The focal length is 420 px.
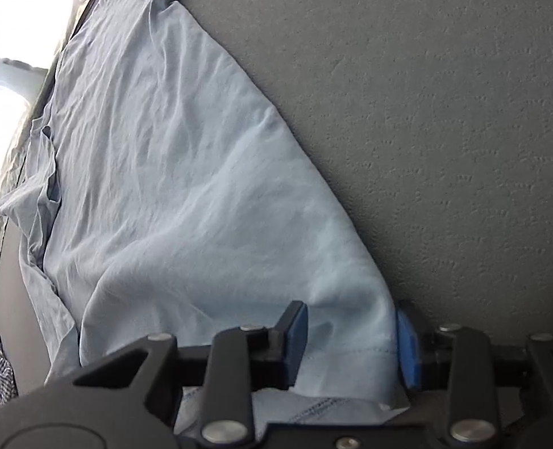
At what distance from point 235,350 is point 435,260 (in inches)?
3.91

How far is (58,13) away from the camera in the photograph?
23.42 inches

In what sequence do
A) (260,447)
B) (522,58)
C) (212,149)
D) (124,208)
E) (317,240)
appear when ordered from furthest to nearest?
(124,208), (212,149), (317,240), (522,58), (260,447)

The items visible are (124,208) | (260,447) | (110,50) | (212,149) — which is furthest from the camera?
(110,50)

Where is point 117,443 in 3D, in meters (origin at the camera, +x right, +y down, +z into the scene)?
(-0.025, 0.032, 0.054)

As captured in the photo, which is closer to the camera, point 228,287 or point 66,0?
point 228,287

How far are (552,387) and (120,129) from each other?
38.6cm

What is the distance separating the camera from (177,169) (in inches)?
11.21

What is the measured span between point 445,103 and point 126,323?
26.8cm

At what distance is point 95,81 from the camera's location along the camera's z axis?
46.1 centimetres

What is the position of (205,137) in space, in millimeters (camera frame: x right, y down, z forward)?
(-46, -55, 265)

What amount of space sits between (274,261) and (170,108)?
16.9 centimetres

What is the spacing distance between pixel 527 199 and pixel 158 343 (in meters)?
0.130

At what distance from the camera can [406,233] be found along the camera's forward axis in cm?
16.7

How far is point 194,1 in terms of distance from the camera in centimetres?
32.6

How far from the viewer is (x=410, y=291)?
0.163 metres

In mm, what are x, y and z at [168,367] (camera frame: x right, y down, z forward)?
(-24, 31, 86)

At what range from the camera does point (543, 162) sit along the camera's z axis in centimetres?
13.0

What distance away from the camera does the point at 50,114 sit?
59.6 cm

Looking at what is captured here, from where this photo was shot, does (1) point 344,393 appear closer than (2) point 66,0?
Yes

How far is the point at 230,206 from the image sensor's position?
225mm

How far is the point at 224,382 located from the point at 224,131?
19.4 cm

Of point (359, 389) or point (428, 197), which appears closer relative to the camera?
point (359, 389)
